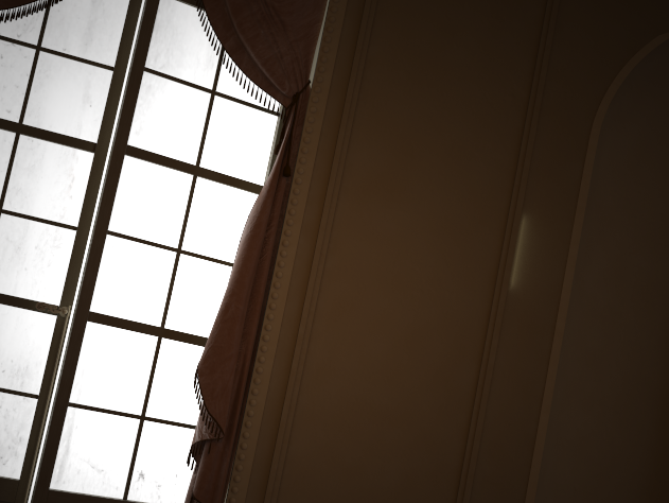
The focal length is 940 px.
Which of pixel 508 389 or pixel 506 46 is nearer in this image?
pixel 508 389

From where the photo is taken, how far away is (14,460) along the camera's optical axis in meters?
3.30

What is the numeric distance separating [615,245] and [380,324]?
0.97 meters

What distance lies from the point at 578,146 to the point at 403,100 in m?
0.65

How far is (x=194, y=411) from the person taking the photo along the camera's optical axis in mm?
3482

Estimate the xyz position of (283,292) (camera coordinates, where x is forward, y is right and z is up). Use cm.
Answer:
(337, -18, -15)

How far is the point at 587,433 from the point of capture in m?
3.50

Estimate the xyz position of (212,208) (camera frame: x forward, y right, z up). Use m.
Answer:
(3.57, -0.46, 0.16)

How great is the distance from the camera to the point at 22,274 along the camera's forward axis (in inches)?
133

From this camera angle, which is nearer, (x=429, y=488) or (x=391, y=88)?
(x=429, y=488)

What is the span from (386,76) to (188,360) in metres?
1.28

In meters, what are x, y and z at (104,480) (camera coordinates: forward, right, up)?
(3.31, -0.83, -0.82)

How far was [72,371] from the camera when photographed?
129 inches

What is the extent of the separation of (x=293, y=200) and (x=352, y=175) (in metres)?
0.24

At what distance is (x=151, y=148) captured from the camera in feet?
11.4

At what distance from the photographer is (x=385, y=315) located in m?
3.37

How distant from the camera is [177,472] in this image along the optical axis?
344 cm

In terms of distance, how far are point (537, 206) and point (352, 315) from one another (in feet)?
2.51

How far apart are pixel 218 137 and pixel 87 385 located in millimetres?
1053

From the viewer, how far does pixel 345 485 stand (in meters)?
3.27
